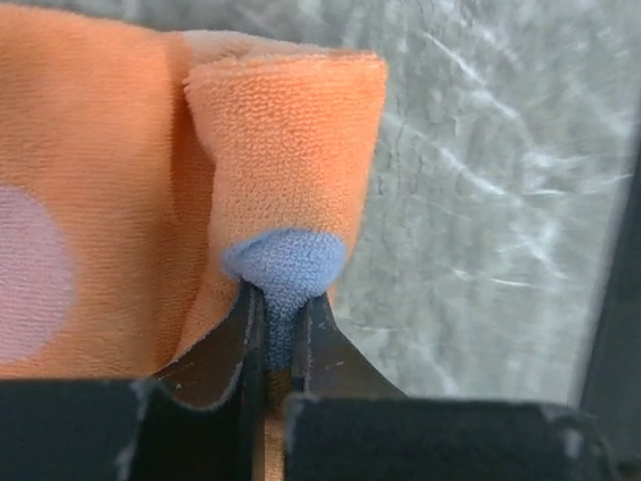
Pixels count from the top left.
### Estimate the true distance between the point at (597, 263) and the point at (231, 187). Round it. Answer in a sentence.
Measured in 3D, the distance from the point at (597, 263) to the point at (231, 187) is 21 cm.

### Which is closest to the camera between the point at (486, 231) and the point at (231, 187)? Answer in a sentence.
Between the point at (486, 231) and the point at (231, 187), the one that comes first in depth is the point at (231, 187).

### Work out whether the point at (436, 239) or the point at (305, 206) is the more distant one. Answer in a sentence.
Of the point at (436, 239) and the point at (305, 206), the more distant from the viewpoint is the point at (436, 239).

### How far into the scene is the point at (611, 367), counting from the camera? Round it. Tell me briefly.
The point at (611, 367) sits 28 cm from the camera.

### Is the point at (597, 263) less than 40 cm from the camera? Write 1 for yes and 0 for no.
1

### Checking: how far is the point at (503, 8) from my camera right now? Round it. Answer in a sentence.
Measured from the camera, the point at (503, 8) is 18 cm away.

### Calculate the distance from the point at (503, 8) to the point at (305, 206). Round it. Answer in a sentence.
The real-world distance between the point at (503, 8) and the point at (305, 206) is approximately 12 cm.

